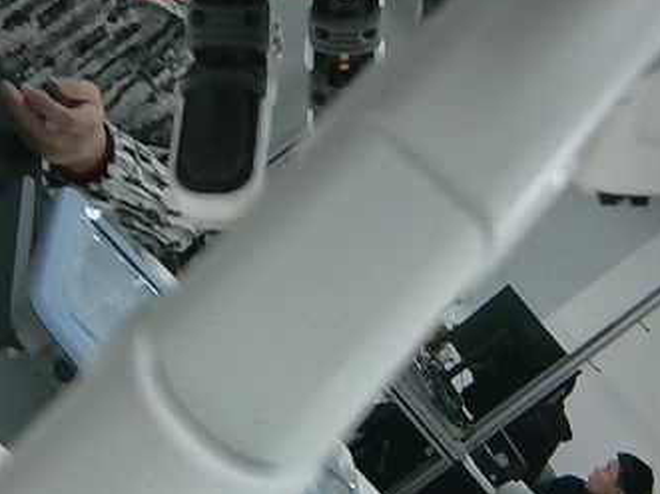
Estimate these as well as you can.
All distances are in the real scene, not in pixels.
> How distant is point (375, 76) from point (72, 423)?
3.6 cm
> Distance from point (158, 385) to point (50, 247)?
52.2 cm
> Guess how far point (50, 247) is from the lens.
56.8 cm
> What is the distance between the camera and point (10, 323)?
52.6 cm
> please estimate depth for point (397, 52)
7.5 cm
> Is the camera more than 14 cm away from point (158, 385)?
no
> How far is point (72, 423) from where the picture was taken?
7.2 cm
